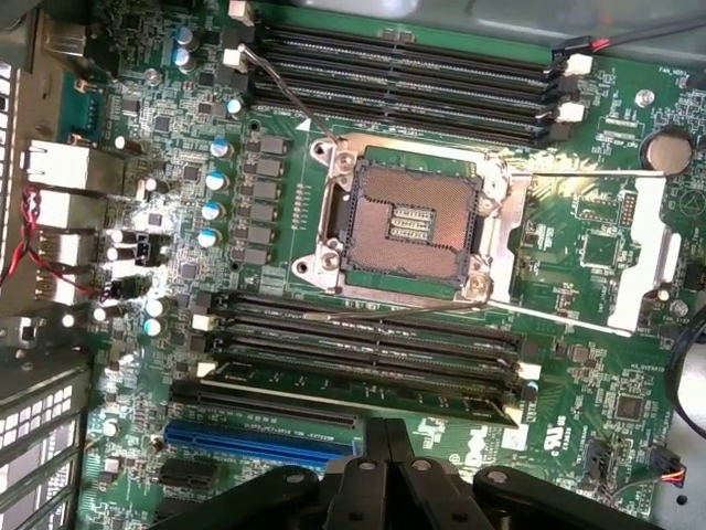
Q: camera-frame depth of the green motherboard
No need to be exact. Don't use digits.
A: twenty-one centimetres
